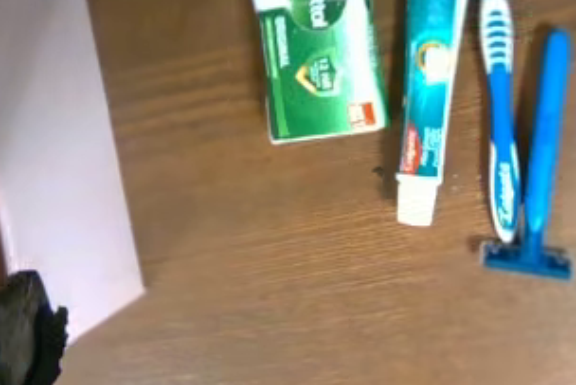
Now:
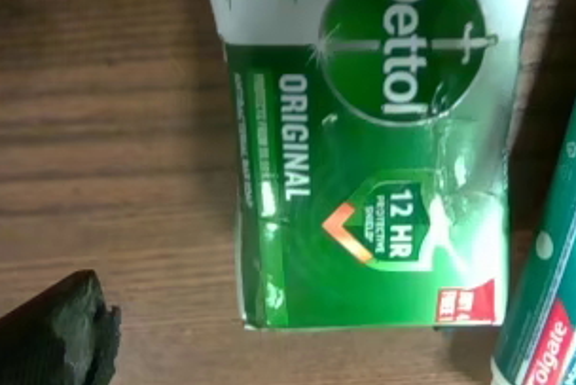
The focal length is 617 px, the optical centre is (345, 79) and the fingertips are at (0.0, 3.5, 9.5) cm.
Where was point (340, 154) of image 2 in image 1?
[299, 46]
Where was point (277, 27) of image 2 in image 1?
[273, 1]
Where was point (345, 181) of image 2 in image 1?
[302, 56]
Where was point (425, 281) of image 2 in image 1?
[339, 101]
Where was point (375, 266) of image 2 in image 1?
[318, 95]
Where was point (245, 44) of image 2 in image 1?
[263, 9]
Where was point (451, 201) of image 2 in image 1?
[343, 61]
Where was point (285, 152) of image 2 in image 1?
[279, 49]
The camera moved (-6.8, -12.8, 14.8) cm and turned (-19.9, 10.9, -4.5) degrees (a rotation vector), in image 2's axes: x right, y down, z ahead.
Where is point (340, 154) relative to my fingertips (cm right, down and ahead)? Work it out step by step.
In image 1: (299, 46)
Lens distortion: small
Without the rotation = (299, 46) rotated by (19.9, -10.9, 4.5) degrees = (179, -197)
Parallax in y = -197 - 154 = -351 px
Pixels from centre = -197 - 79 = -276 px
Depth = (focal length · move down - pixels from centre · move ahead) / parallax = (617 · (-12.8) - (-276) · 14.8) / (-351) = (-7897.6 - (-4084.8)) / (-351) = -3812.8 / (-351) = 10.9 cm
Right of the camera = (x - centre x) · depth / focal length = (340 - 345) · 10.9 / 617 = -0.1 cm
Down from the camera = (y - centre y) · depth / focal length = (154 - 79) · 10.9 / 617 = 1.3 cm
From the fingertips = (right, down, depth) - fingertips = (-0.1, 1.3, 10.9) - (0.0, 3.5, 9.5) = (-0.1, -2.2, 1.4) cm
Between the fingers? no
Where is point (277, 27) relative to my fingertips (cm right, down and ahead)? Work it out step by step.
In image 1: (273, 1)
Lens distortion: small
Without the rotation = (273, 1) rotated by (19.9, -10.9, 4.5) degrees = (149, -258)
Parallax in y = -258 - 27 = -285 px
Pixels from centre = -258 - 79 = -337 px
Depth = (focal length · move down - pixels from centre · move ahead) / parallax = (617 · (-12.8) - (-337) · 14.8) / (-285) = (-7897.6 - (-4987.6)) / (-285) = -2910 / (-285) = 10.2 cm
Right of the camera = (x - centre x) · depth / focal length = (277 - 345) · 10.2 / 617 = -1.1 cm
Down from the camera = (y - centre y) · depth / focal length = (27 - 79) · 10.2 / 617 = -0.9 cm
From the fingertips = (right, down, depth) - fingertips = (-1.1, -0.9, 10.2) - (0.0, 3.5, 9.5) = (-1.1, -4.4, 0.7) cm
Between the fingers? no
